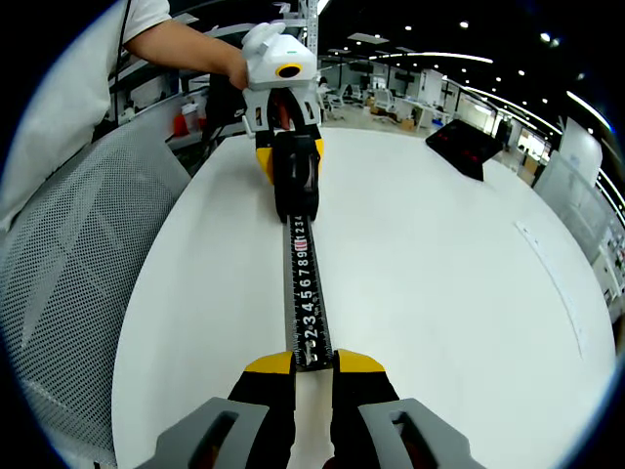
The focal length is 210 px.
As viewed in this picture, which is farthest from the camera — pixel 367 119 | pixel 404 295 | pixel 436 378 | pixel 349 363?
pixel 367 119

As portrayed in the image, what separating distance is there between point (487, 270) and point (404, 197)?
0.146 metres

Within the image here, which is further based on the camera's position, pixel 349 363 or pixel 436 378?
pixel 436 378

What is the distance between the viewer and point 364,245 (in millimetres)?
194

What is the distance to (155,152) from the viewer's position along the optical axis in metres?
0.241

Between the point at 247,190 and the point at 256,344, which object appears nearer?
the point at 256,344

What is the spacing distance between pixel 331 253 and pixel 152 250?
0.202m

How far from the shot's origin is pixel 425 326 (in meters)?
0.137

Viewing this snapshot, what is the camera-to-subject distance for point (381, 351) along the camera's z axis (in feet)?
0.415

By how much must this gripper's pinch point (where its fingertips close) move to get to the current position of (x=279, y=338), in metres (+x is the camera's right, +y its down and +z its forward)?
(-0.029, 0.001, 0.007)

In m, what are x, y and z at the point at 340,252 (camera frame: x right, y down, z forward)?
(0.023, 0.004, 0.188)

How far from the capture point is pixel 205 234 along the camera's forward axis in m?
0.201

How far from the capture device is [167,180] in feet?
0.879

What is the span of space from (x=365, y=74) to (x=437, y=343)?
587.1cm

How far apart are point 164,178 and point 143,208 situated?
0.076 m

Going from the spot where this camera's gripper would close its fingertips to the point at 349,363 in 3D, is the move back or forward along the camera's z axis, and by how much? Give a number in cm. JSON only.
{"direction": "back", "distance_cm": 3.9}

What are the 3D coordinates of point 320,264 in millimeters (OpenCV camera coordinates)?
(5, 14, 179)

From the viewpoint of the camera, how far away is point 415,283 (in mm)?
164

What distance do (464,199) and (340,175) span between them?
21.1 cm

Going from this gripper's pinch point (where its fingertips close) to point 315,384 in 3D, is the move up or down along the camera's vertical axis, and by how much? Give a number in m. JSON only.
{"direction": "down", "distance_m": 0.025}

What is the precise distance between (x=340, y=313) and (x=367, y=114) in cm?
494.6

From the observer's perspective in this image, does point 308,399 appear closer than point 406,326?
Yes

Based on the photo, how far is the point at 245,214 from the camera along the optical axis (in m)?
0.227

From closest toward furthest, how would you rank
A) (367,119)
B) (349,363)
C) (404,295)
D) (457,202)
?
1. (349,363)
2. (404,295)
3. (457,202)
4. (367,119)

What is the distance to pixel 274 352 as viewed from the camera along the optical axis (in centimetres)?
12.6

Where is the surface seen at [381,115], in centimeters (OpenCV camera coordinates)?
(148.7, -296.2, 378.9)

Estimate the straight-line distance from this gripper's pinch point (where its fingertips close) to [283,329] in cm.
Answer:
2.9
